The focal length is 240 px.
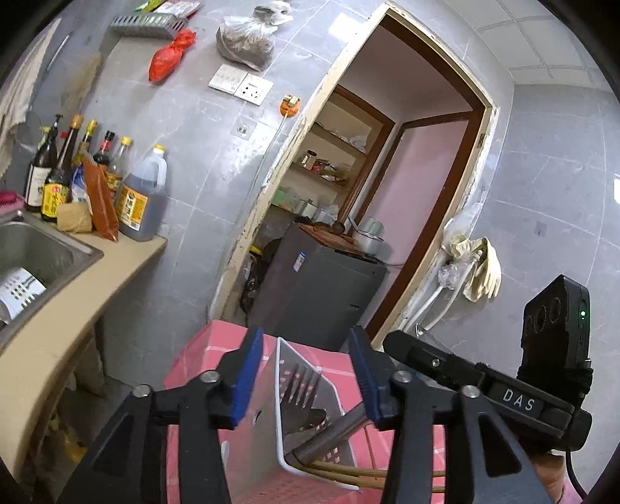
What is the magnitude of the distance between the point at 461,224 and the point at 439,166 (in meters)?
0.61

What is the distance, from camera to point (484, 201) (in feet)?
2.69

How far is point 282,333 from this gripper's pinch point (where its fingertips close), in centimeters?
120.4

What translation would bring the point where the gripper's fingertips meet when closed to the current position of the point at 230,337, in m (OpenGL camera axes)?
(-0.137, -0.087, -0.274)

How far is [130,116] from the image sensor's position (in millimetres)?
442

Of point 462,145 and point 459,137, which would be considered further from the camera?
point 459,137

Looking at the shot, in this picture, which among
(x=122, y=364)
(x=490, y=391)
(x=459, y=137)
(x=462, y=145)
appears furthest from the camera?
(x=459, y=137)

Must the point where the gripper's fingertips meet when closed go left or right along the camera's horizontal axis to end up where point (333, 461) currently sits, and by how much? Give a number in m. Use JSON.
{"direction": "right", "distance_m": 0.022}

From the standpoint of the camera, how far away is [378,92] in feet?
5.32

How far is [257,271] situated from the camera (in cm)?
174.6

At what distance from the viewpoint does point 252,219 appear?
0.68 meters

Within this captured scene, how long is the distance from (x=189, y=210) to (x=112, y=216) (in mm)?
232

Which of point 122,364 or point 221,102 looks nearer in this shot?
point 221,102

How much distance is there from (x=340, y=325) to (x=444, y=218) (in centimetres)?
83.5

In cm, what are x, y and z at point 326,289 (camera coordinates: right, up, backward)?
(10.8, -10.3, -124.7)

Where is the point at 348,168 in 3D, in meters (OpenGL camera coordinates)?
(0.381, 0.926, -2.006)

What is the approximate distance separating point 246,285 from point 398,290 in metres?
1.08

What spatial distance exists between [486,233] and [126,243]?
1.26m

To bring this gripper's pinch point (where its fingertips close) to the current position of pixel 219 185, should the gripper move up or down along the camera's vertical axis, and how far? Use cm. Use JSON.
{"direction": "up", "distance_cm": 27.2}

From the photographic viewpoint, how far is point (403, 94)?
1.56 meters

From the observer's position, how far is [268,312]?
1404mm

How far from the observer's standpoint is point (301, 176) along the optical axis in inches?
76.60

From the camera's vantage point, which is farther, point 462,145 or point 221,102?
point 462,145

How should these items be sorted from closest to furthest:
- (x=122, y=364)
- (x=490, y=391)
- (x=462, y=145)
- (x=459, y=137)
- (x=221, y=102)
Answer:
(x=490, y=391) → (x=221, y=102) → (x=122, y=364) → (x=462, y=145) → (x=459, y=137)

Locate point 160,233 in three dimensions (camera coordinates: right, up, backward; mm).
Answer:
(-430, 107, -605)

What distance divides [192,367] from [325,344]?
1.14m

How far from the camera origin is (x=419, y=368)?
0.13m
